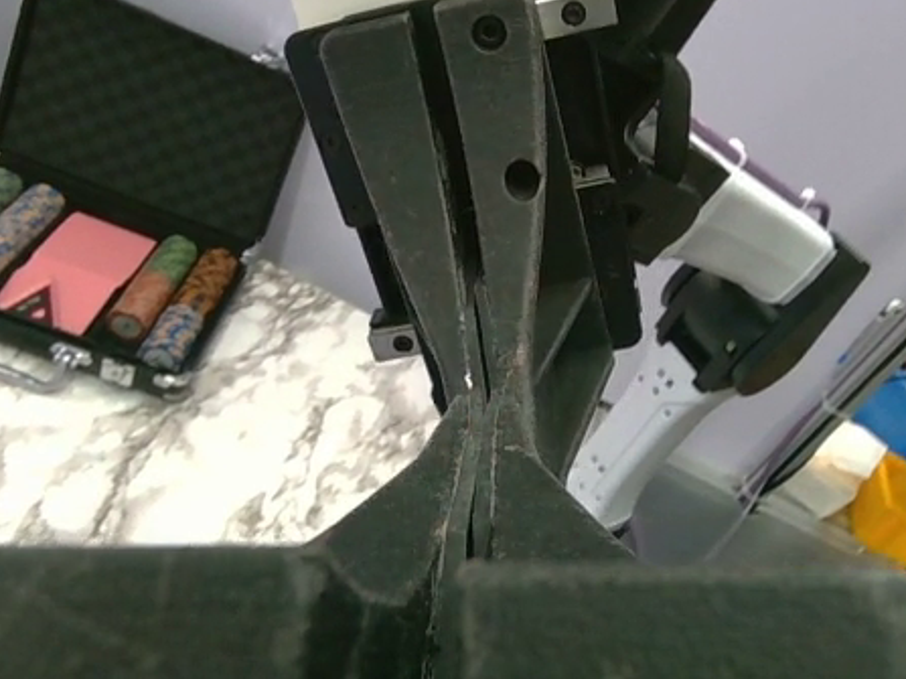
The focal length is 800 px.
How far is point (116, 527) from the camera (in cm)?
65.7
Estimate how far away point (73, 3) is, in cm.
81.6
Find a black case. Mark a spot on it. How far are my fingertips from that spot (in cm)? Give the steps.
Where the fingertips would meet: at (486, 416), depth ≈ 14.9 cm
Black case: at (161, 132), depth ≈ 86.5 cm
Forward = object depth - fingertip depth = 86.5 - 14.9 = 71.6 cm
Right of the fingertips ≈ -38.7 cm
Down from the fingertips ≈ -21.9 cm
Distance = sqrt(forward^2 + right^2 + down^2) = sqrt(71.6^2 + (-38.7)^2 + (-21.9)^2) = 84.3 cm
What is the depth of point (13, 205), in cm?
81.4
